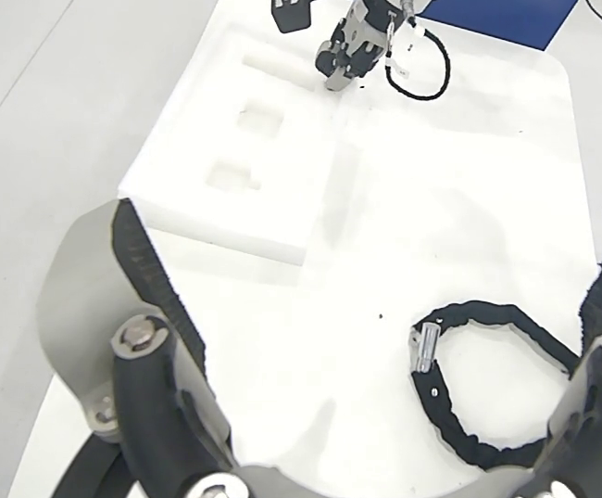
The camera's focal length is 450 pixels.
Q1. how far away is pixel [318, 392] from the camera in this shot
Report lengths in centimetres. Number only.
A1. 46.2

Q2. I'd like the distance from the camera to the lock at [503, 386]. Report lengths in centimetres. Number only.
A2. 46.9

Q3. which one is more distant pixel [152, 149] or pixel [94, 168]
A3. pixel [94, 168]

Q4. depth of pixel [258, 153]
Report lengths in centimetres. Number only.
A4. 54.0

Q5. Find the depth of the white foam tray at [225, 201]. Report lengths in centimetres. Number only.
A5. 50.9

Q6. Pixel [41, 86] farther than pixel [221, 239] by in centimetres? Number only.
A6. 81.7

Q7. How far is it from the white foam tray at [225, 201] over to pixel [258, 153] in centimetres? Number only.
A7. 7.6

